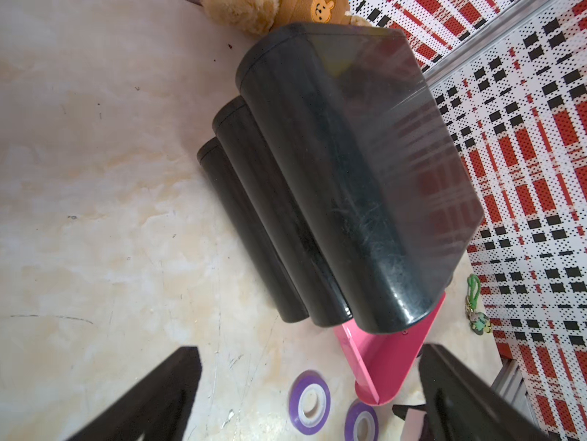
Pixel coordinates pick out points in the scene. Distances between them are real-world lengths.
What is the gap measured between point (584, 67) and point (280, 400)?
0.77 meters

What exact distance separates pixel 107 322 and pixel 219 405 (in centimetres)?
12.4

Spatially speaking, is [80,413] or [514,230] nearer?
[80,413]

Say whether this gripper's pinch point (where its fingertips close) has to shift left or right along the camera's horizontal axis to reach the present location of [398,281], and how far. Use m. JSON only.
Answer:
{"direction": "right", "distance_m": 0.060}

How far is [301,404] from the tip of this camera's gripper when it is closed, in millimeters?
239

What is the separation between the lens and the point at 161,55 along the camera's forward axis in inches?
11.54

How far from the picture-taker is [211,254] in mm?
271

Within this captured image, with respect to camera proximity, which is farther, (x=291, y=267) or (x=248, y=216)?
(x=248, y=216)

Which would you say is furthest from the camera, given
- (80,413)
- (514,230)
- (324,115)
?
(514,230)

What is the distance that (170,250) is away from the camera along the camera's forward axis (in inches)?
9.88

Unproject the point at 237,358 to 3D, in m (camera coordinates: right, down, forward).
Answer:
(-0.057, 0.134, 0.261)

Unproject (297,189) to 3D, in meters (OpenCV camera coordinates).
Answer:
(0.004, -0.020, 0.168)

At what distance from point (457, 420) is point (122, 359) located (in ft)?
0.79

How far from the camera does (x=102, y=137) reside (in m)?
0.24

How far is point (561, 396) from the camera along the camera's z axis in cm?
54.8

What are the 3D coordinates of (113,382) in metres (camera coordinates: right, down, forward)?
(-0.143, 0.121, 0.208)

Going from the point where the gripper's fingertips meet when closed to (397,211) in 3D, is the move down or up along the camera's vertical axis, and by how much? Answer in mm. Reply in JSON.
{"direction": "up", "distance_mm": 55}

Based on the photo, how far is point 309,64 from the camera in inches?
5.76

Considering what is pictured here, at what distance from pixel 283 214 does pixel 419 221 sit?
0.10 meters

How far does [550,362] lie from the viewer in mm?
555

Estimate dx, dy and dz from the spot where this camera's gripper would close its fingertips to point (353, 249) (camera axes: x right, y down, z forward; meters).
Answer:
(0.033, -0.032, 0.059)

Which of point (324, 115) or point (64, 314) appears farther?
point (64, 314)

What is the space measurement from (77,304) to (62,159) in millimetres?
116

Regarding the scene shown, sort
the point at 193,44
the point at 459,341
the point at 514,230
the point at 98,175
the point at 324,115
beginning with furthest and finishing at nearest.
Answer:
the point at 514,230 → the point at 459,341 → the point at 193,44 → the point at 98,175 → the point at 324,115

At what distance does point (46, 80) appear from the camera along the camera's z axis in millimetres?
231

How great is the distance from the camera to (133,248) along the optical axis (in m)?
0.24

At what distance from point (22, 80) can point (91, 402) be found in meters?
0.25
